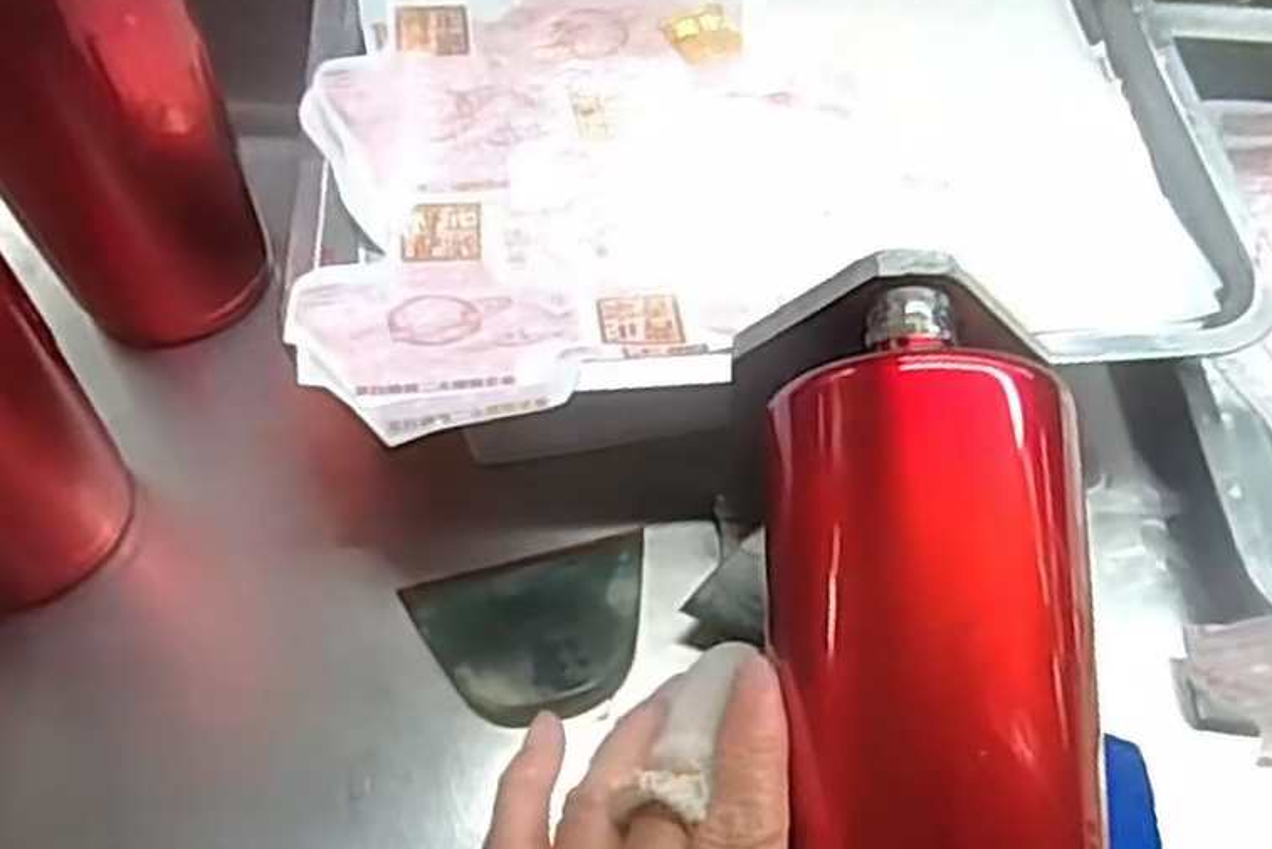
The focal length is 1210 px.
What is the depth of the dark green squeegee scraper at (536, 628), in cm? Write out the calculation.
Endpoints: (399, 599), (643, 537)
Real size ≈ 8.5 cm
Size in pixels = √((643 - 399)² + (599 - 537)²) = 252 px
Distance = focal length · real size / size in pixels = 1210 · 8.5 / 252 = 40.8 cm
